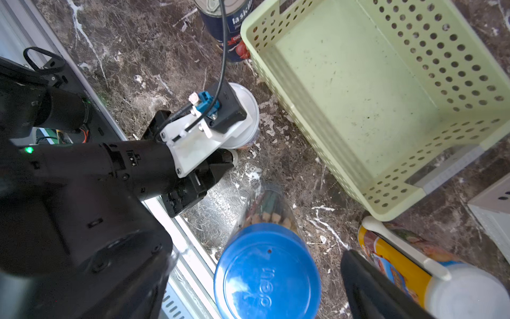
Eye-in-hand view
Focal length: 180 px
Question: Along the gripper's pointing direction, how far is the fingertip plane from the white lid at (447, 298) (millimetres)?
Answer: About 31 millimetres.

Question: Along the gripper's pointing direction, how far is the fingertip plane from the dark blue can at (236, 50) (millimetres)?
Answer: About 252 millimetres.

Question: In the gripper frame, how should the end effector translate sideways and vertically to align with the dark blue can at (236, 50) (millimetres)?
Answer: The gripper should go 28 millimetres to the left and 106 millimetres up.

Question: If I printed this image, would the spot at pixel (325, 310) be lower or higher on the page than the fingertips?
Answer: The spot at pixel (325, 310) is lower in the image.

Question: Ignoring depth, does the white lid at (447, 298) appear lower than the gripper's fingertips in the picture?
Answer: Yes.

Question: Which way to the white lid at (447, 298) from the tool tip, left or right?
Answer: My answer: right.

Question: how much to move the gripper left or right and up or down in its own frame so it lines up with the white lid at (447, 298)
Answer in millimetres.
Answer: The in-plane displacement from the gripper axis to the white lid at (447, 298) amounts to 174 millimetres to the right and 87 millimetres down.

